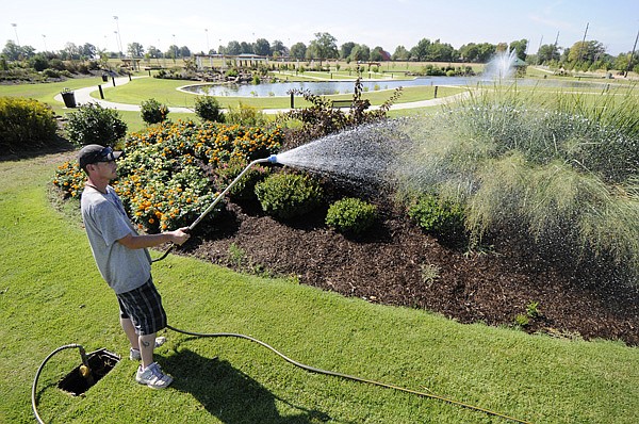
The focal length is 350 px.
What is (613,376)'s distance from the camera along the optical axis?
11.0 feet

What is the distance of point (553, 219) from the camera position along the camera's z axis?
451 centimetres

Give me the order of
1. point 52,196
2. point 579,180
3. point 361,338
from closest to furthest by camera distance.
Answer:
point 361,338 → point 579,180 → point 52,196

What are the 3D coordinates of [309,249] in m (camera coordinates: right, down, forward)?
(-0.15, 0.55, 5.14)

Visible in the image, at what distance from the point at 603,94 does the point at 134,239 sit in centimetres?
704

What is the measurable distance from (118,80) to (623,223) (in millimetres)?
46448

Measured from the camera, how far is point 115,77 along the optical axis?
4528 cm

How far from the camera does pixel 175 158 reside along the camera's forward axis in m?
7.64

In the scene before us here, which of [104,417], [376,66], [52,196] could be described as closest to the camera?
[104,417]

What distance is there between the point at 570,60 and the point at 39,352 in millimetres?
85806

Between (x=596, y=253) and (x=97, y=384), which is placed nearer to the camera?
(x=97, y=384)

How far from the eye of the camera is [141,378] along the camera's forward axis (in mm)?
3203

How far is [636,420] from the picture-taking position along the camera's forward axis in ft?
9.77

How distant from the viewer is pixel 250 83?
3831 centimetres

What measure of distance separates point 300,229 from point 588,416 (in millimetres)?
3922

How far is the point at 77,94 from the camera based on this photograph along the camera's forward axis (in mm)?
24781

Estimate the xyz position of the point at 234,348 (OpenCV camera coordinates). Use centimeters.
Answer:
(-87, 141, 362)

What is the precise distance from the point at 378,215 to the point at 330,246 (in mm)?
991

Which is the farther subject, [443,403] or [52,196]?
[52,196]

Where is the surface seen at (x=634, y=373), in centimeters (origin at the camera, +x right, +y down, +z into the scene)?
(305, 157, 340)

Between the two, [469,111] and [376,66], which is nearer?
[469,111]

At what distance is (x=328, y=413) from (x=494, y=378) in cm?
162

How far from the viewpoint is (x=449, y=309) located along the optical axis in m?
4.22
